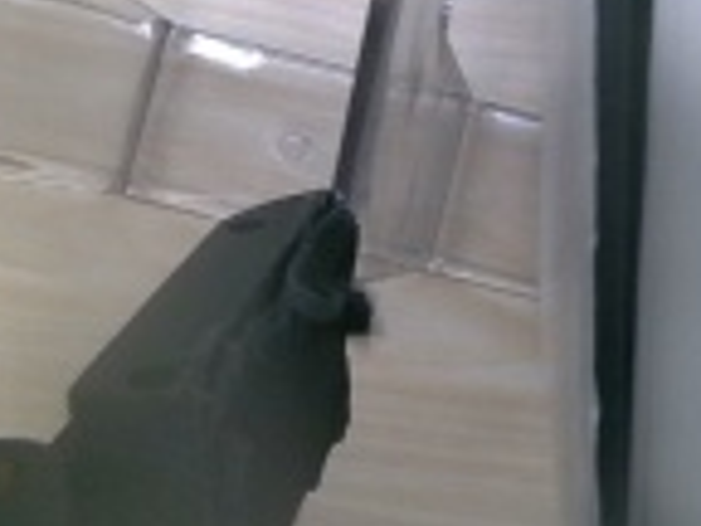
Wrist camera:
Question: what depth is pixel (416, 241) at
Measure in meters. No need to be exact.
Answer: 0.27 m

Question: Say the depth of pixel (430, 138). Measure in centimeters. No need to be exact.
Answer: 27 cm

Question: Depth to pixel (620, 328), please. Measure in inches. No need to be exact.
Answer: 3 in

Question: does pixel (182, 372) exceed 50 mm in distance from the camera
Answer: yes

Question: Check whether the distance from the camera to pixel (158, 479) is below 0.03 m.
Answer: no

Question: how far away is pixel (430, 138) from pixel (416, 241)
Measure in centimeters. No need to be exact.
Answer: 3 cm

